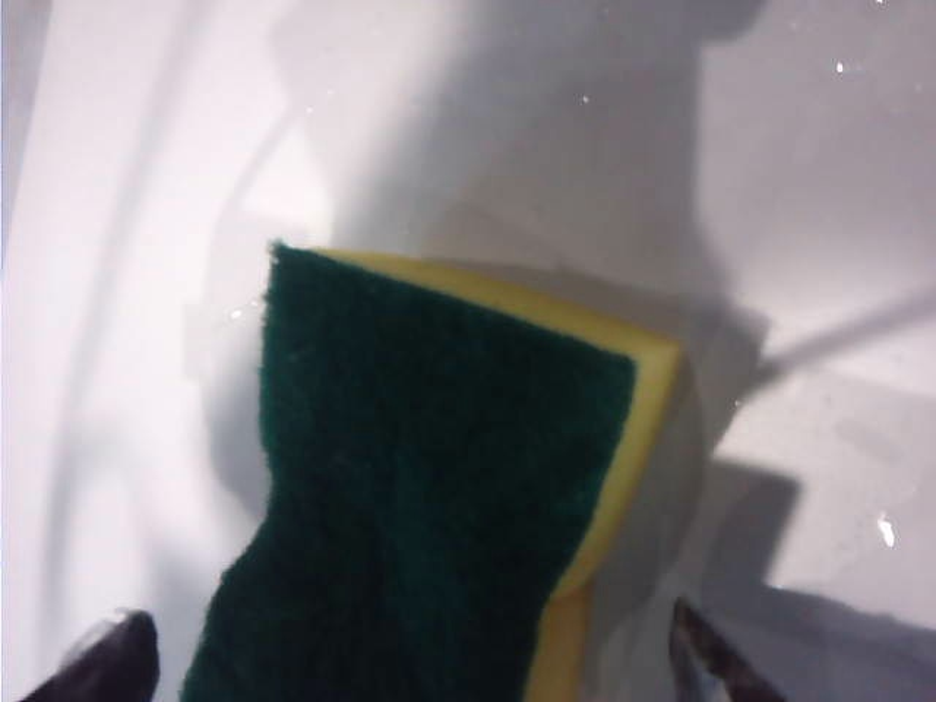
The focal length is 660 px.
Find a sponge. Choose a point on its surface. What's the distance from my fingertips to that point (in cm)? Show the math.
Where the fingertips would meet: at (414, 607), depth: about 9.6 cm
Sponge: at (459, 420), depth: about 10.2 cm
Forward = object depth - fingertip depth = 10.2 - 9.6 = 0.6 cm
Right of the fingertips: about 0.6 cm
Down from the fingertips: about -2.6 cm
Total distance = sqrt(forward^2 + right^2 + down^2) = sqrt(0.6^2 + 0.6^2 + (-2.6)^2) = 2.7 cm
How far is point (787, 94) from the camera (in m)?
0.097
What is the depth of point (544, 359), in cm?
9.5
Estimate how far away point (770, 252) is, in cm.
9.8
